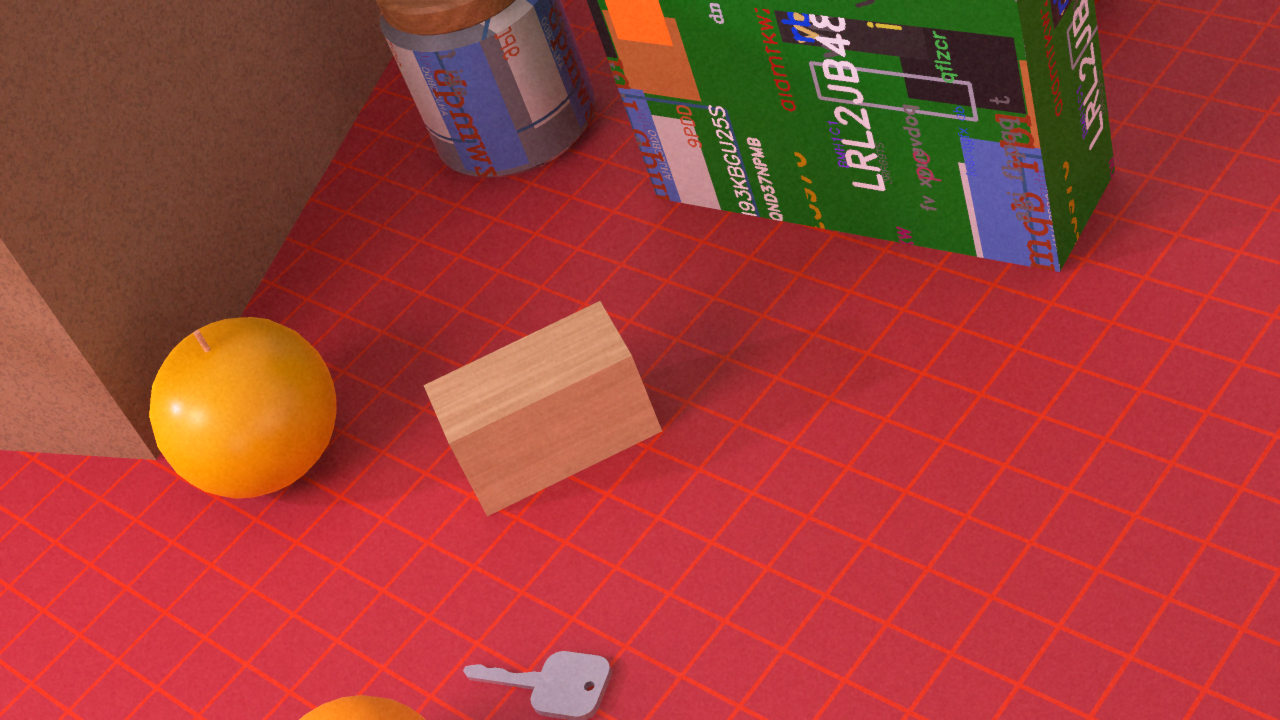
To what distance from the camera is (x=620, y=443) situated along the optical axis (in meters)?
0.722

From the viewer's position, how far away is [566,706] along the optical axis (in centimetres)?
64.2

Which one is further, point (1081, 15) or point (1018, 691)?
point (1081, 15)

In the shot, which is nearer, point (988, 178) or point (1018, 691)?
point (1018, 691)

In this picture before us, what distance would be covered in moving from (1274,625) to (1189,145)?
240 millimetres

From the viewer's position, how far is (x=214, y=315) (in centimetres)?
83.2

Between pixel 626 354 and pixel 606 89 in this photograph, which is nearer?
pixel 626 354

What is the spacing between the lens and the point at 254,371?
720mm

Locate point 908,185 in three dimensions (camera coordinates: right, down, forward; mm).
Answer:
(107, -70, 733)

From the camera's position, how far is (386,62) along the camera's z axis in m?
0.962

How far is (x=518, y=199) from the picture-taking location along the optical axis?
854mm

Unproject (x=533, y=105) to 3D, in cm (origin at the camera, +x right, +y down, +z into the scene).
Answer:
(-4.9, -11.6, 83.8)

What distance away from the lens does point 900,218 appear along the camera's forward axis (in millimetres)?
750

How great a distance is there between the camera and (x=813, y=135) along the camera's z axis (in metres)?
0.740

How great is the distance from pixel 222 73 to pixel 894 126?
315 mm

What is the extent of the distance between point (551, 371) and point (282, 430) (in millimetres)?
112

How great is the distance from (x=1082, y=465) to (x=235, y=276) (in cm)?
40.1

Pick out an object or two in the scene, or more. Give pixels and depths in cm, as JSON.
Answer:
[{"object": "key", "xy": [556, 684], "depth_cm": 65.0}]
